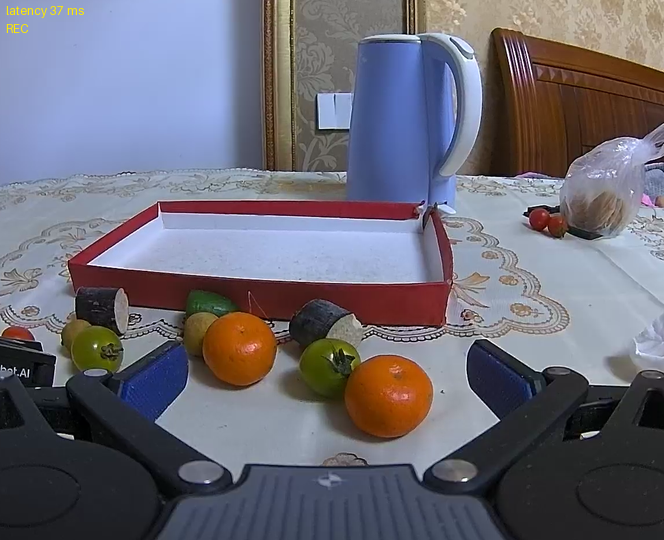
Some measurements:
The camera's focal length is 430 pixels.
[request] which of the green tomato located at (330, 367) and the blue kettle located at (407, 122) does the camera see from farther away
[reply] The blue kettle.
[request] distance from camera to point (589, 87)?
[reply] 107.1 cm.
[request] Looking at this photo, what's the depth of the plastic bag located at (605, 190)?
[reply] 42.7 cm.
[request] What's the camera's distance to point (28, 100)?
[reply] 92.0 cm.
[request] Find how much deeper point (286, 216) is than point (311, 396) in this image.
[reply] 23.6 cm.
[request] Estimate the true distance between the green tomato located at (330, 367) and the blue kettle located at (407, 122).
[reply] 35.5 cm.
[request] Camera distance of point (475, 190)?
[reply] 66.8 cm.
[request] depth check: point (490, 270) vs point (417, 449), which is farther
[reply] Point (490, 270).
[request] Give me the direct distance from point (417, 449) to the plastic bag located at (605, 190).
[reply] 39.9 cm.
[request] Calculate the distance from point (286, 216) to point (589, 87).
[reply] 114.4 cm.
